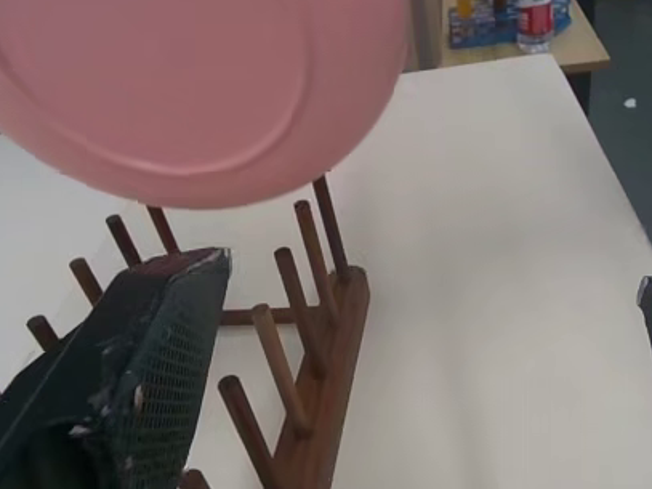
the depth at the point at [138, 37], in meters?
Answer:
Approx. 0.194 meters
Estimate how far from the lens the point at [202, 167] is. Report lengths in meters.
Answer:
Approx. 0.221 meters
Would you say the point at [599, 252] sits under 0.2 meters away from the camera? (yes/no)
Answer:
No
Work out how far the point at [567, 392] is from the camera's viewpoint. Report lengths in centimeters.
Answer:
Approx. 28.8 centimeters
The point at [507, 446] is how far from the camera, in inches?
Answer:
Approx. 10.8 inches
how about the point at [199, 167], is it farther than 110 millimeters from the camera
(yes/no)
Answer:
Yes
